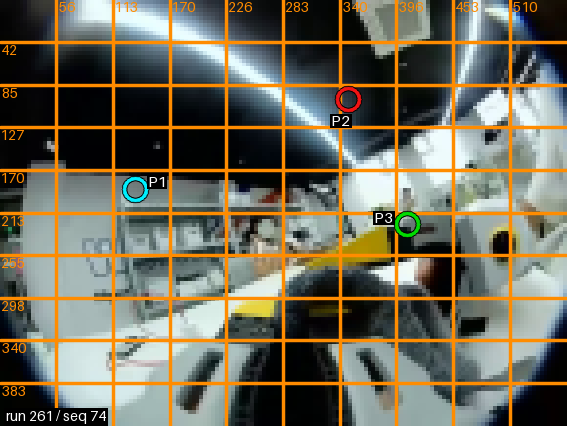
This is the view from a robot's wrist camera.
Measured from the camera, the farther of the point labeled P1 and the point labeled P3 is the point labeled P1.
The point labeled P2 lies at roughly 2.67 meters from the camera.
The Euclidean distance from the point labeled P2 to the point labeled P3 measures 3.34 meters.
